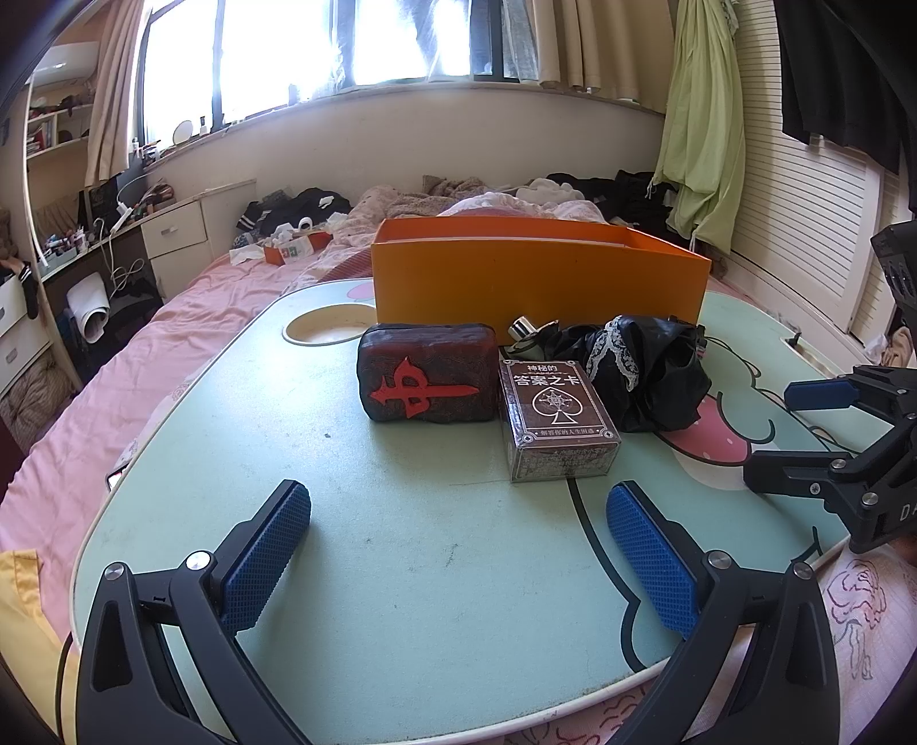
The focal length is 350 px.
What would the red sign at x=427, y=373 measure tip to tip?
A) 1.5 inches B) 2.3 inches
B)
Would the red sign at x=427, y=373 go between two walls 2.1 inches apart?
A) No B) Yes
B)
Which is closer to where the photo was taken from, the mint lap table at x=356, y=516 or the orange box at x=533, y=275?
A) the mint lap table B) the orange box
A)
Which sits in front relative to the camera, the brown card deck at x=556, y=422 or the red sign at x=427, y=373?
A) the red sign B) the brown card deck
B)
